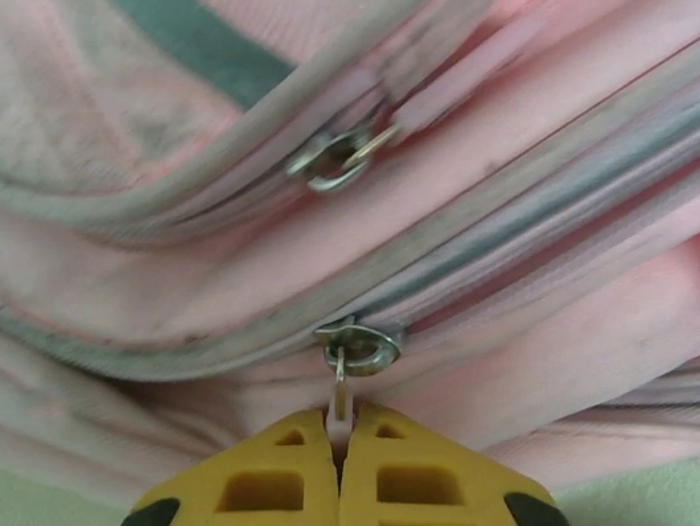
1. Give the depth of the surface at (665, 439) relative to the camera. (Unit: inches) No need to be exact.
4in
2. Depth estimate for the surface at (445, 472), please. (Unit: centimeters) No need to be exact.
7cm
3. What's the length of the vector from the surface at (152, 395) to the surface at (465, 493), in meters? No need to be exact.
0.07m
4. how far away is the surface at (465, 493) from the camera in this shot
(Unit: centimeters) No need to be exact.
7cm
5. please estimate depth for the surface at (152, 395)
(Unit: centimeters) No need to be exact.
11cm
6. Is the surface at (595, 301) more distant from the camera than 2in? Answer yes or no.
yes
